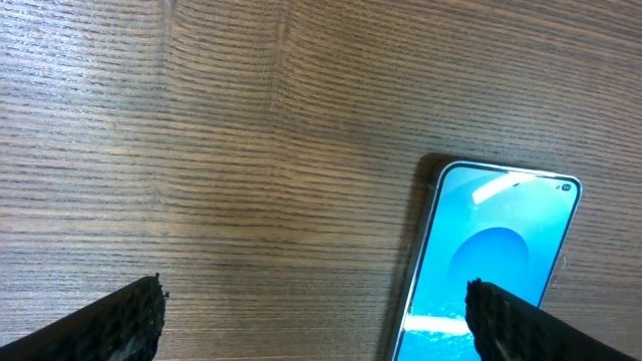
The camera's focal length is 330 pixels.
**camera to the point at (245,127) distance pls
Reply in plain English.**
The distance from the camera to the point at (245,127) comes out to 12 cm.

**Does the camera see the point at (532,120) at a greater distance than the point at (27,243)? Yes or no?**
yes

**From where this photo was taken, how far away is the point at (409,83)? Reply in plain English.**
In this image, the depth of the point at (409,83) is roughly 12 cm.

